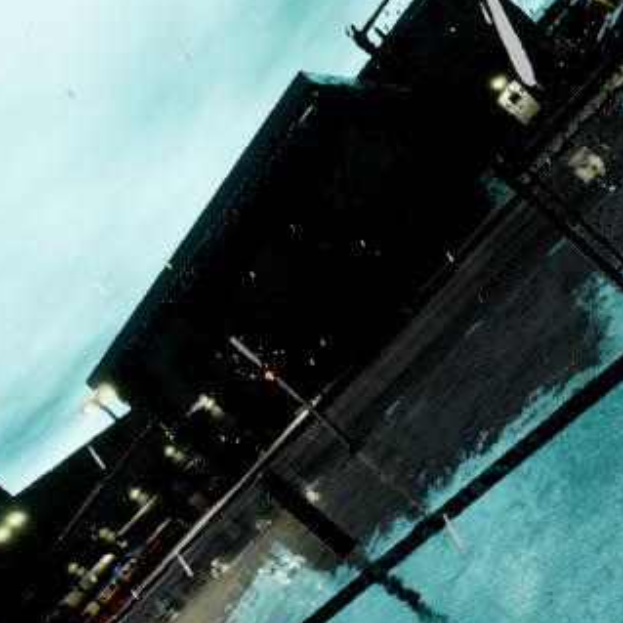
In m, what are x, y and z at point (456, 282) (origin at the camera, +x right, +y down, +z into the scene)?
(4.92, -0.95, 20.62)

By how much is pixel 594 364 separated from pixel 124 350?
35.0m

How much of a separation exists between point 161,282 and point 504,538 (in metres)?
32.0

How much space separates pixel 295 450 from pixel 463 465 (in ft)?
63.7

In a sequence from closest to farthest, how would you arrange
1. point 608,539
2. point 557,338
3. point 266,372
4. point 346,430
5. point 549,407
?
point 608,539 → point 549,407 → point 557,338 → point 266,372 → point 346,430

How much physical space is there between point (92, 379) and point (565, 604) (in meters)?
38.0

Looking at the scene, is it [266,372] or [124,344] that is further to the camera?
[124,344]

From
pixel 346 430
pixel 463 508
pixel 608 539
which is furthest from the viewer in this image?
pixel 346 430

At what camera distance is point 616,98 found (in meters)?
21.0

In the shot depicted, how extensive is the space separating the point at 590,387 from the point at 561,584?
1.65 meters

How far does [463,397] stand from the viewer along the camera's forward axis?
698 centimetres

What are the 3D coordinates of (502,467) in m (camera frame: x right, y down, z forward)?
(1.49, 1.22, 4.66)

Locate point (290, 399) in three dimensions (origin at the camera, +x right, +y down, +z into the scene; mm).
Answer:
(-317, 1508, 10627)

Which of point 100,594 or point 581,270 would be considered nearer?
point 581,270

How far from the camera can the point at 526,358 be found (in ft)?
19.8

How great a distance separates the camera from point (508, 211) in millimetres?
23377

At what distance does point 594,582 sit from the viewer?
2.82m

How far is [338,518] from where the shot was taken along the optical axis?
25.5ft

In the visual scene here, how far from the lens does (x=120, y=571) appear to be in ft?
163

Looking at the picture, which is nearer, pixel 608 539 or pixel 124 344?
pixel 608 539

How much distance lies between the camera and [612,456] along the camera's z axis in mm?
3539

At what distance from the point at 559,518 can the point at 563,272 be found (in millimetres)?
4536

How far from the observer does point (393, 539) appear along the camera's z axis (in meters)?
5.34
